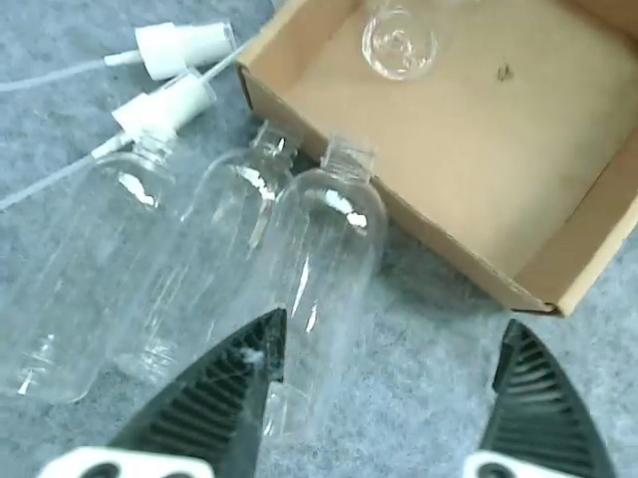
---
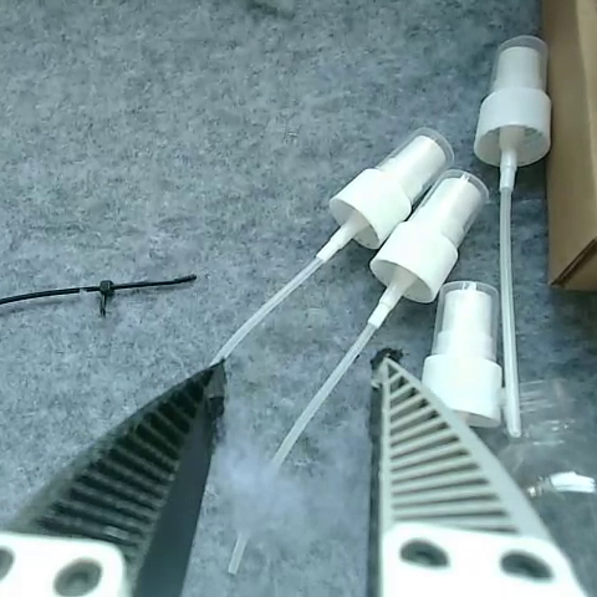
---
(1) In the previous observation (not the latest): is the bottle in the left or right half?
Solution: left
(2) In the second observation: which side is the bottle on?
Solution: right
